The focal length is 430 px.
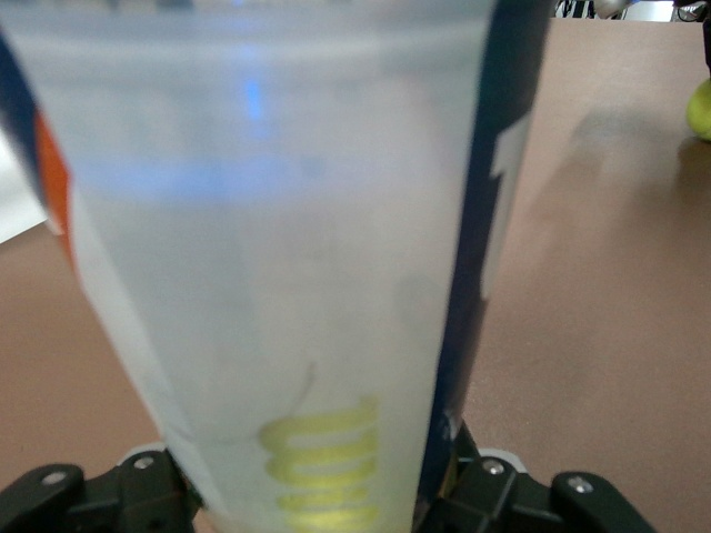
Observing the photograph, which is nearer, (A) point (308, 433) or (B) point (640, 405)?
(A) point (308, 433)

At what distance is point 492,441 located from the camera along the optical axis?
0.222 m

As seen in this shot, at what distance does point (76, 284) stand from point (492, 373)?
322mm

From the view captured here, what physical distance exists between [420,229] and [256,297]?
0.026 meters

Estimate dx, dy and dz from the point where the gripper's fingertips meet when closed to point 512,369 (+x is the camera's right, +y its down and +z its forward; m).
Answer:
(0.102, -0.004, 0.091)

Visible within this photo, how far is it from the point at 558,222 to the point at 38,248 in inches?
18.13

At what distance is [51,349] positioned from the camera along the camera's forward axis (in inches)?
11.47

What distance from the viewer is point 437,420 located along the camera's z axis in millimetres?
91

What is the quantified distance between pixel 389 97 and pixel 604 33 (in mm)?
993

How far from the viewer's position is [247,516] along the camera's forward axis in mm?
98

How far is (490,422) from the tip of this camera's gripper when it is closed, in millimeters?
106

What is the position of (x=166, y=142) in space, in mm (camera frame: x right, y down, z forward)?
(-23, -16, 52)

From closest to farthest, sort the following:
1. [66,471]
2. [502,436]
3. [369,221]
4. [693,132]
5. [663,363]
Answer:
[369,221]
[66,471]
[502,436]
[663,363]
[693,132]

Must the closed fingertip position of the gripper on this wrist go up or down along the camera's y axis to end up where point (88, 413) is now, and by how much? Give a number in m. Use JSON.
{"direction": "down", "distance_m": 0.021}

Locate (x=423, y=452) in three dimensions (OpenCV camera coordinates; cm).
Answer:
(1.4, 4.0, 9.4)

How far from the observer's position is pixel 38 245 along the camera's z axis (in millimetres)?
388

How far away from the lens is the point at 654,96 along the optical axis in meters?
0.564

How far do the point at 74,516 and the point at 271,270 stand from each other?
8.7cm

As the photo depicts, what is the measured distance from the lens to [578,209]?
377 mm

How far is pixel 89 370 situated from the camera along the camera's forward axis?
0.902ft

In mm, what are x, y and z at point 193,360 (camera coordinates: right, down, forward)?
(-27, 15, 70)

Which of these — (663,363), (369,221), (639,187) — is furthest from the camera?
(639,187)

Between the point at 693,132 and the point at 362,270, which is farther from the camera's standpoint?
the point at 693,132

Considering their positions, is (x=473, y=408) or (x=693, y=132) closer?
(x=473, y=408)

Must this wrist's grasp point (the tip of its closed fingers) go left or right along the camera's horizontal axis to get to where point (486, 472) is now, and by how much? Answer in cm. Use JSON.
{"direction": "right", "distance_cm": 4.3}

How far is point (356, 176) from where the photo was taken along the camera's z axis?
2.24 inches

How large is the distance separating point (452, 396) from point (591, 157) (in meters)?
0.445
